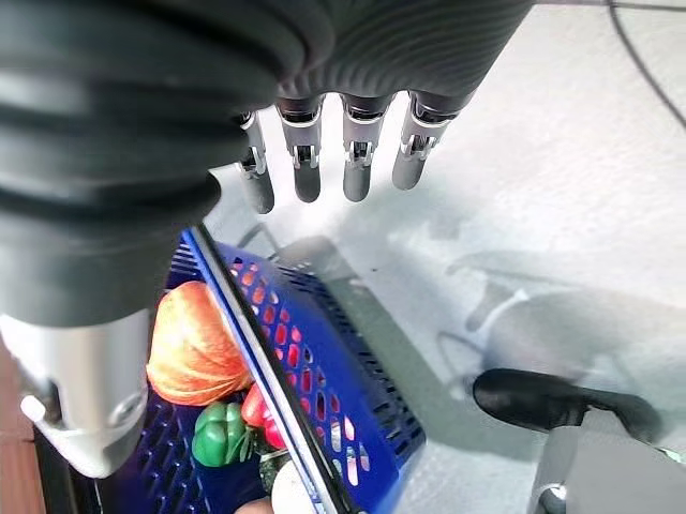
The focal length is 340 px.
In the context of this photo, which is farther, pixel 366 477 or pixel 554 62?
pixel 554 62

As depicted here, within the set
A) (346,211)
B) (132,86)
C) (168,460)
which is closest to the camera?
(132,86)

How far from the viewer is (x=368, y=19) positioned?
0.06 meters

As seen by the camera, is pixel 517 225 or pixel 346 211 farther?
pixel 346 211

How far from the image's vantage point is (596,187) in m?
0.48

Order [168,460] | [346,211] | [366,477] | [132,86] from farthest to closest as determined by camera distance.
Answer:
[346,211], [168,460], [366,477], [132,86]

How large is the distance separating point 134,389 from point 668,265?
1.990ft

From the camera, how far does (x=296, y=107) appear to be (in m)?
0.11

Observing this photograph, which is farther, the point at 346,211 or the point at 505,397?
the point at 346,211

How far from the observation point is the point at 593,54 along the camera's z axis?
0.51m

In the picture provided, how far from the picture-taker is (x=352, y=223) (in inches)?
26.51

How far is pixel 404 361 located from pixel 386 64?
56.1 cm

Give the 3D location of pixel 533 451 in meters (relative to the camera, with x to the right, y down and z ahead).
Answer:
(0.295, 0.251, 0.486)

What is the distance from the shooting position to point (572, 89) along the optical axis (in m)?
0.52

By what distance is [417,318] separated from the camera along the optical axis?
58.5 centimetres

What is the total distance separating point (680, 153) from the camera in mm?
443

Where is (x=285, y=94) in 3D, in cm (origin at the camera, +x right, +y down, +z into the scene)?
(-1.0, -4.8, 9.2)

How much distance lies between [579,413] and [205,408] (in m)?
0.50

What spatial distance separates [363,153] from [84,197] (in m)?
0.13

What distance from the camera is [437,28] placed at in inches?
2.60

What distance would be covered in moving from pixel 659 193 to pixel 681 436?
30.8 cm

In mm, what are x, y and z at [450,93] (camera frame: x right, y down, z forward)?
(34, -49, 94)

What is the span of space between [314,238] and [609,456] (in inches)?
22.29
